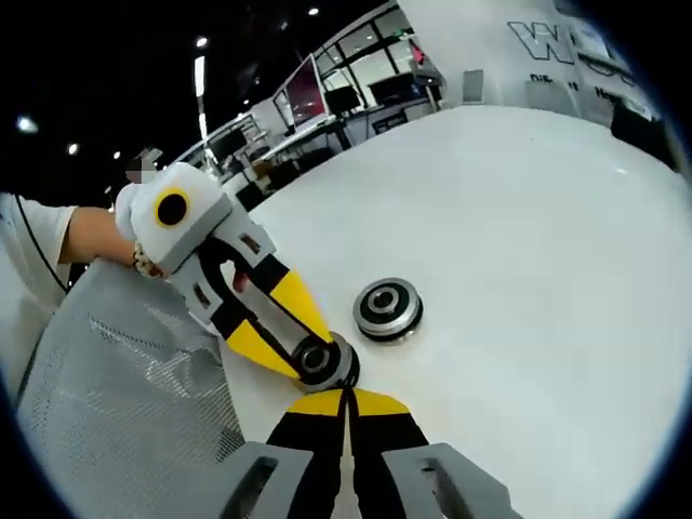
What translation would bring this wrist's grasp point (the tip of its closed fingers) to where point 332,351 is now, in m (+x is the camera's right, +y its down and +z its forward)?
(-0.013, -0.018, -0.002)

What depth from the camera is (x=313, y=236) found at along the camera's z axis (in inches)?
10.64

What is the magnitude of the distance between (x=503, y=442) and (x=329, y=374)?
9.9cm

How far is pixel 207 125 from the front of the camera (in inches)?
114.35

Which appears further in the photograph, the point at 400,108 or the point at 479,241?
the point at 400,108

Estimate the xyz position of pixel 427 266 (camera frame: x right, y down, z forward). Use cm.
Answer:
(5.8, -0.6, 16.2)

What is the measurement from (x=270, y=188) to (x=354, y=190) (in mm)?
3063

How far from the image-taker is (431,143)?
14.35 inches

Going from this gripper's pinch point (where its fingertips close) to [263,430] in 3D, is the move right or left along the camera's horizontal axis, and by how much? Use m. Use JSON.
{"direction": "left", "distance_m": 0.061}

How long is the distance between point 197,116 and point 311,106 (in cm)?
382.4

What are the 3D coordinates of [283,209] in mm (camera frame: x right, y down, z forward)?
(-121, -123, 401)

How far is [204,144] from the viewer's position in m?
3.094

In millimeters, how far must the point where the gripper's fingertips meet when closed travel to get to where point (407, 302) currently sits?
55

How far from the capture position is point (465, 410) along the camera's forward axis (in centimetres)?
8.6

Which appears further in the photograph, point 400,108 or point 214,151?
point 214,151

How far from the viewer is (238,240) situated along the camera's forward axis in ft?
0.473

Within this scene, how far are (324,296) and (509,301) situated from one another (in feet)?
0.452

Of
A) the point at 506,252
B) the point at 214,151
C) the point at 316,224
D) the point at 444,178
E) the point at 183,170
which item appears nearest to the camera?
the point at 183,170

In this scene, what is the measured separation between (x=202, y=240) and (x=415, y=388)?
0.532 ft

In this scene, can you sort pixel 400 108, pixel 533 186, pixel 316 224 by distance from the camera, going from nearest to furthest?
pixel 533 186 < pixel 316 224 < pixel 400 108

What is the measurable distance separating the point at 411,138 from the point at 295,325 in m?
0.474

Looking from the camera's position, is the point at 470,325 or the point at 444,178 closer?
the point at 470,325

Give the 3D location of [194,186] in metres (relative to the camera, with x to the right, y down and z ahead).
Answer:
(-0.097, -0.056, 0.112)

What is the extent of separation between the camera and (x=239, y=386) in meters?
0.154

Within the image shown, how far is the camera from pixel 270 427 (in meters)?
0.120

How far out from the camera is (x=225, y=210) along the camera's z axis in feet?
0.454

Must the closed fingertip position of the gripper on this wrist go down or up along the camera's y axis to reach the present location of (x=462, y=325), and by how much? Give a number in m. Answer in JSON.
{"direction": "up", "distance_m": 0.032}
